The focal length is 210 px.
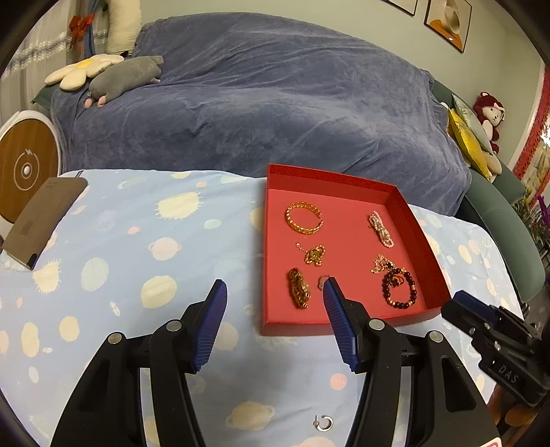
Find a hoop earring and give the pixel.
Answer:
(324, 423)

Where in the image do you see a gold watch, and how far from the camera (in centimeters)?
[299, 288], 22.7 centimeters

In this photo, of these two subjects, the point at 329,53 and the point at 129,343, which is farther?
the point at 329,53

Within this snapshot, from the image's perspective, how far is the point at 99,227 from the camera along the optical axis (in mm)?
236

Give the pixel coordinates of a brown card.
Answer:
(45,220)

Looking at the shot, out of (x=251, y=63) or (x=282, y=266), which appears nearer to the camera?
(x=282, y=266)

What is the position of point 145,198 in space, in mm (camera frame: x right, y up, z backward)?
(-206, 51, -288)

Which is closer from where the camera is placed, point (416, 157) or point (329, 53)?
point (416, 157)

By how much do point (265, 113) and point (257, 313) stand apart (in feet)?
2.23

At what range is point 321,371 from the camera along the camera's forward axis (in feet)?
0.58

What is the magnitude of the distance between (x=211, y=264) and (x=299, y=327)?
12.5 cm

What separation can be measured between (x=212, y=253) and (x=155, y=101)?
0.76 m

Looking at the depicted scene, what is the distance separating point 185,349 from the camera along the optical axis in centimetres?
6.5

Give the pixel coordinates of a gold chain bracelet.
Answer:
(303,217)

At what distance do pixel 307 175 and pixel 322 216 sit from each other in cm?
7.2

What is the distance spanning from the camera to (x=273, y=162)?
29.64 inches

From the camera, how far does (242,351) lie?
182mm

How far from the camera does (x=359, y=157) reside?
2.467ft

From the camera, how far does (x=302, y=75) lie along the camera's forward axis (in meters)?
0.86

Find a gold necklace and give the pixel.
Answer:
(382, 265)

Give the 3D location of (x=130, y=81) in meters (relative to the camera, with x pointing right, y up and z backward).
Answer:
(-0.697, 0.714, -0.641)

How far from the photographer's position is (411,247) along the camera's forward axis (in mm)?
293

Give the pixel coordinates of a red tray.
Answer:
(409, 238)
